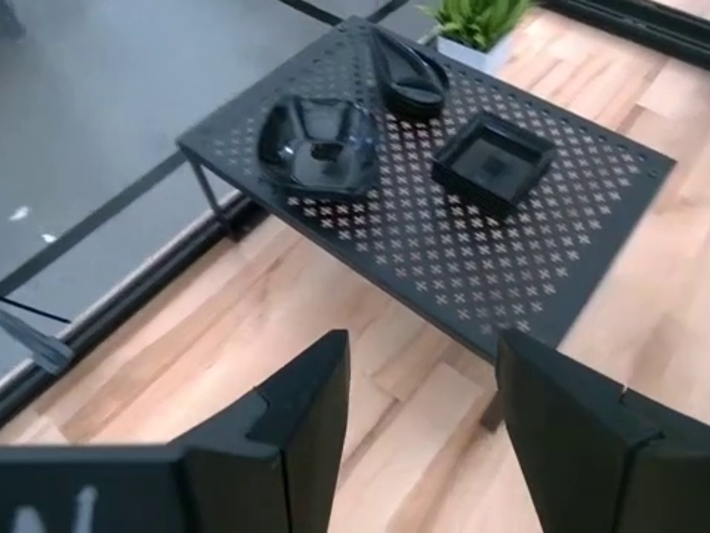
> narrower than 9 centimeters, the black box at (491, 162)?
[A] Yes [B] No
A
> For this image, determine the depth of the black box at (491, 162).
[A] 21 centimeters [B] 33 centimeters
B
